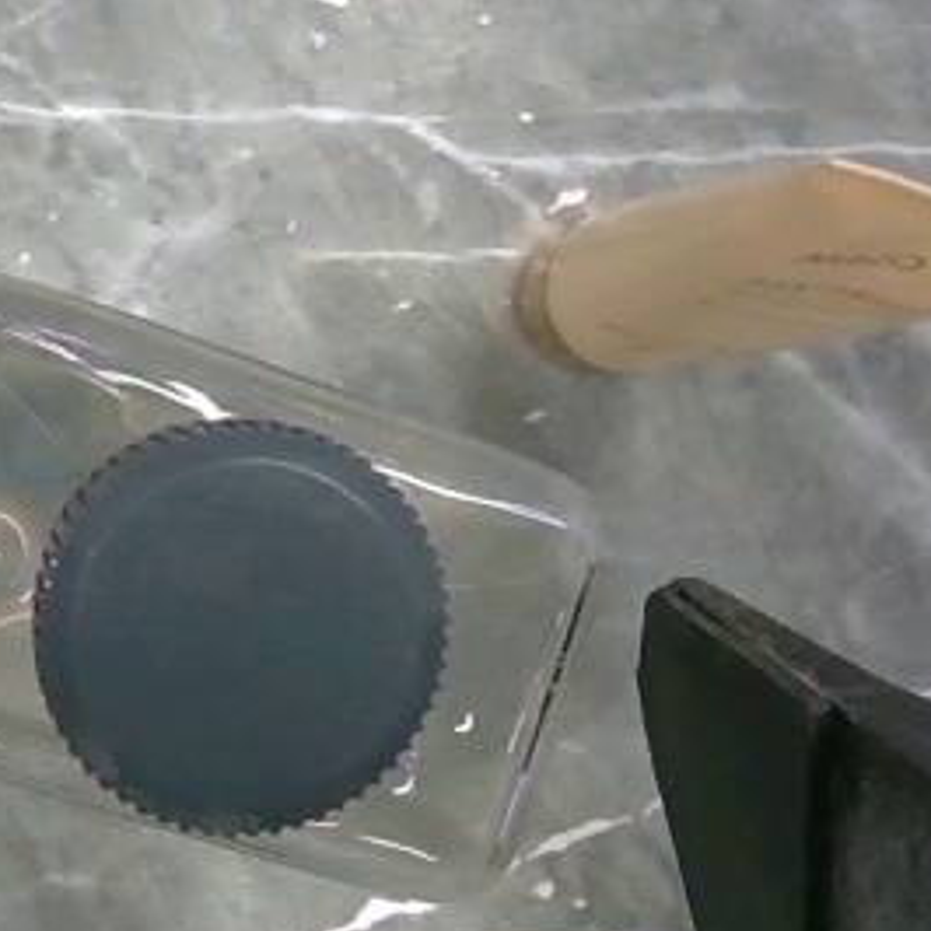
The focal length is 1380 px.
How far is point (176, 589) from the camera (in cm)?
11.3
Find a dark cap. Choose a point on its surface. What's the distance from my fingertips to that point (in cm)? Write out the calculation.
Where the fingertips would meet: pixel (256, 590), depth ≈ 14.9 cm
Dark cap: pixel (239, 600), depth ≈ 11.4 cm
Ahead = object depth - fingertip depth = 11.4 - 14.9 = -3.5 cm
Right of the fingertips ≈ -0.1 cm
Down from the fingertips ≈ -0.3 cm
Distance = sqrt(ahead^2 + right^2 + down^2) = sqrt((-3.5)^2 + (-0.1)^2 + (-0.3)^2) = 3.5 cm
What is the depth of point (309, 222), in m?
0.29
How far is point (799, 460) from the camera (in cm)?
31.4
